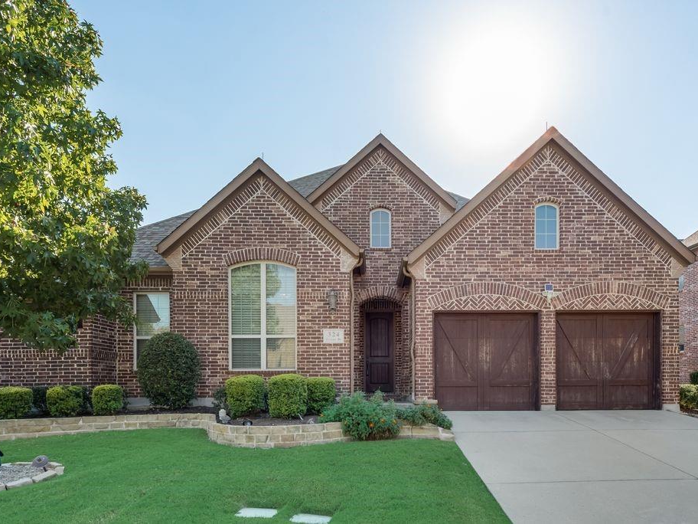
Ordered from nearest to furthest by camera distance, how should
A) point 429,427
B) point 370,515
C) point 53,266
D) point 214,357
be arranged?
point 370,515 → point 53,266 → point 429,427 → point 214,357

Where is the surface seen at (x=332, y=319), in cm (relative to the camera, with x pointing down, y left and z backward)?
(131, 38, -1309)

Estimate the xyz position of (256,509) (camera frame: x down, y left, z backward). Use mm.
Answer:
(2938, 1096, -6757)

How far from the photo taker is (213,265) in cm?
1313

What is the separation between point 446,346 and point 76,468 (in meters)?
7.97

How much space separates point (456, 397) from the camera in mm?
13145

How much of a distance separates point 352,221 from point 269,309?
4777mm

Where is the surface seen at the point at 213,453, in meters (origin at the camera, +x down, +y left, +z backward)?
(3.19, 2.25, -9.46)

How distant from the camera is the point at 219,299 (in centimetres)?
1308

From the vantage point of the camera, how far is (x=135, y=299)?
13609mm

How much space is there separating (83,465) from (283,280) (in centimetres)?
585

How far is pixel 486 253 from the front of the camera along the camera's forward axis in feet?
43.3

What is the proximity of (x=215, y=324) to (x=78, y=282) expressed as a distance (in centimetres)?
437

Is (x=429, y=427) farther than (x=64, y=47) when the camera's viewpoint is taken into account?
Yes

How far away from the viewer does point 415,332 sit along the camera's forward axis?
13.1m

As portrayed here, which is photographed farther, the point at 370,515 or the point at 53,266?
the point at 53,266

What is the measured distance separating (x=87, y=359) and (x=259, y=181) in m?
5.62

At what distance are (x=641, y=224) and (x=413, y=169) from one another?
6.41m

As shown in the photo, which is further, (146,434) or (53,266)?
(146,434)

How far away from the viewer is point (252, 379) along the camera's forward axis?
11.6 meters

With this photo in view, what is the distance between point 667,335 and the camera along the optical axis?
43.0 ft

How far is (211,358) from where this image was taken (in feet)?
42.4

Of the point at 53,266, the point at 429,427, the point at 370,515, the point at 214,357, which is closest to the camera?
the point at 370,515
